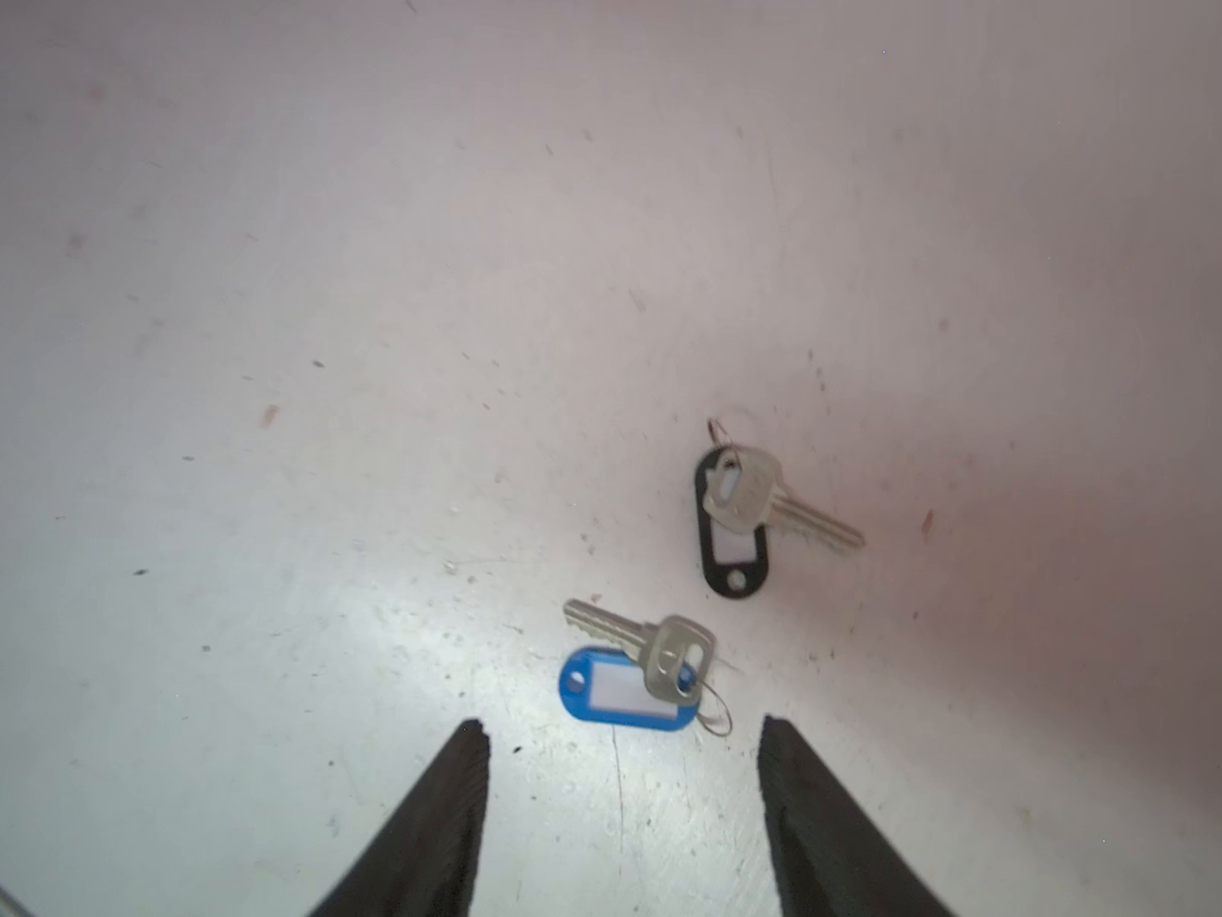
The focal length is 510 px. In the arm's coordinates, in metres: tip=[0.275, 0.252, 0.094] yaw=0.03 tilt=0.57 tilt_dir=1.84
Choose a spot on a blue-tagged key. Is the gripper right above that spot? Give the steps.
Blue-tagged key: at (630, 675)
Spot straight below the gripper: (649, 635)
Offset right in the image ≈ -0.006 m
Offset up in the image ≈ -0.013 m
Image right, in the arm's axes = (cos(yaw), sin(yaw)) = (cos(0.03), sin(0.03)) = (1.000, 0.030)
Image up, in the arm's axes = (-sin(yaw), cos(yaw)) = (-0.030, 1.000)
Move = offset right · image right + offset up · image up = -0.006 · (1.000, 0.030) + (-0.013) · (-0.030, 1.000) = (-0.006, -0.013) m
Goal = tip + move = (0.275, 0.252) + (-0.006, -0.013) = (0.269, 0.239) m
Distance to move = √((-0.006)² + (-0.013)²) = 0.014 m
Lined up (within 0.02 m)? 0.014 < 0.02, so yes
